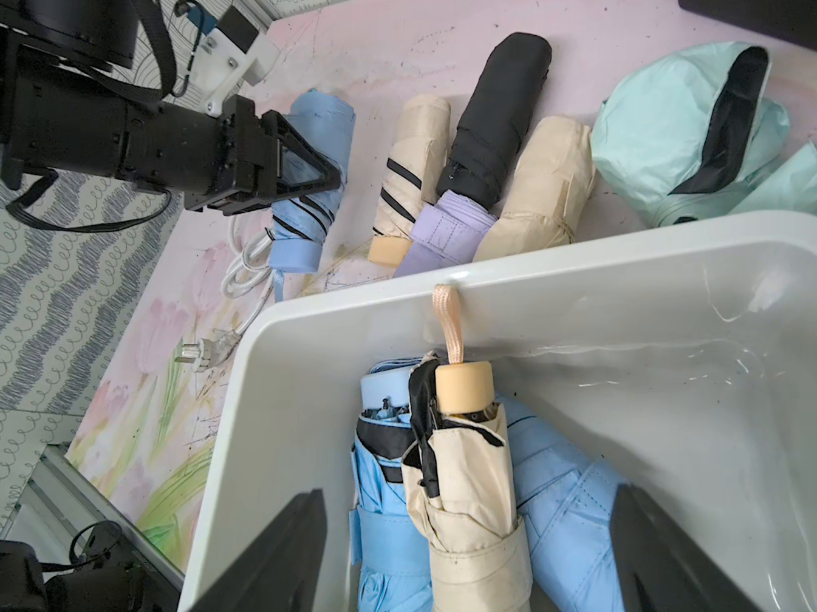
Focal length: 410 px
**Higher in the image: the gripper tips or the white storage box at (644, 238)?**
The white storage box at (644, 238).

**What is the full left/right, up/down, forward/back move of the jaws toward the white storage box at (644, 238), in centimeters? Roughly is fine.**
7 cm right, 3 cm up and 9 cm forward.

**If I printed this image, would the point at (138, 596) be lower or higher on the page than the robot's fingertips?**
Lower.

